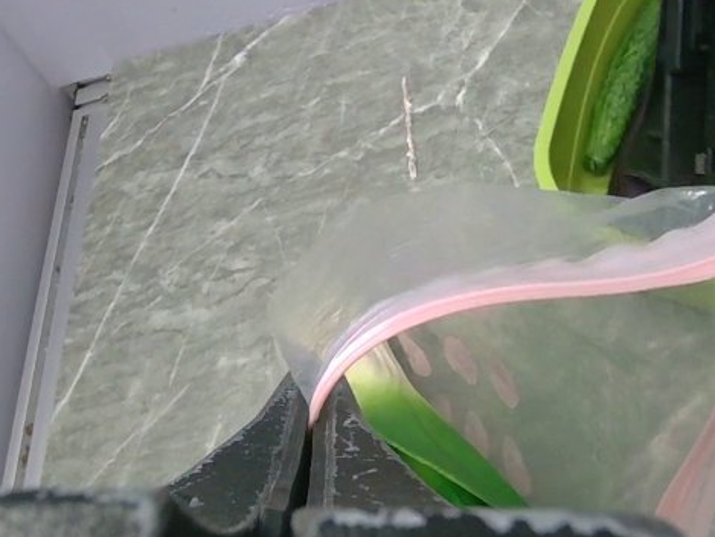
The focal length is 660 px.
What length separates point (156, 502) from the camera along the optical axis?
35 mm

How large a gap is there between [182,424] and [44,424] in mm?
121

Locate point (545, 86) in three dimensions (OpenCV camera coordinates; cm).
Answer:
(14.1, -13.6, 50.2)

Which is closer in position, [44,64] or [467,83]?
[467,83]

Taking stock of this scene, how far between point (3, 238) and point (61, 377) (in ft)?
0.493

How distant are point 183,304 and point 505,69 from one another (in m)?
0.305

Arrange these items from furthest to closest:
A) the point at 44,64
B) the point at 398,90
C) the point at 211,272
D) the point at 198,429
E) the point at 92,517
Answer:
the point at 44,64
the point at 398,90
the point at 211,272
the point at 198,429
the point at 92,517

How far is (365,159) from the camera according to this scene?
0.510 metres

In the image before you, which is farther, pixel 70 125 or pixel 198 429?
pixel 70 125

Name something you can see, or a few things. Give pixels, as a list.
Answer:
- zipper (558,282)
- zip-top bag (558,376)

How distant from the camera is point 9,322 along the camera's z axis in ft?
1.745

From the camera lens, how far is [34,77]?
2.117ft

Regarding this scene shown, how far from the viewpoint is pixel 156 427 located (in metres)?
0.435

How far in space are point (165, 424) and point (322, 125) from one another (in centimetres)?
26.3

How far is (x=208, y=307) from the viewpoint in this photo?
47.6 cm

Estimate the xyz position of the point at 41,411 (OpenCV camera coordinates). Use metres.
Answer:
(-0.237, 0.107, 0.485)

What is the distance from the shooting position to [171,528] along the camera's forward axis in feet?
0.121

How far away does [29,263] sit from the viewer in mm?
571
